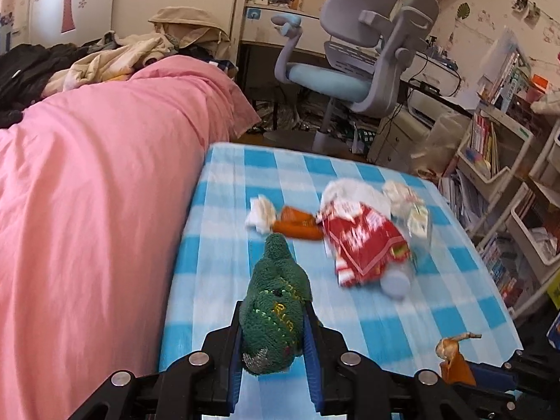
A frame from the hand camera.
Which object would measure longer with a ruler, the white tissue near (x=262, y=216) or the red snack bag near (x=365, y=241)? The red snack bag
In this image, would the red snack bag near (x=365, y=241) be right or left of the green cloth toy? Right
From the camera's view, to reach the red snack bag near (x=365, y=241), which way must the white tissue travel horizontally? Right
Picture-wise, does getting the green cloth toy to the red snack bag near (x=365, y=241) require moving it down or up? Up
Using the green cloth toy as the baseline, is the white tissue closer to the camera or farther from it? Farther
Relative to where the green cloth toy is, is the red snack bag near (x=365, y=241) closer to the lens or farther from it? Farther
To get to the green cloth toy, does the white tissue need to travel up or down in the frame? Down
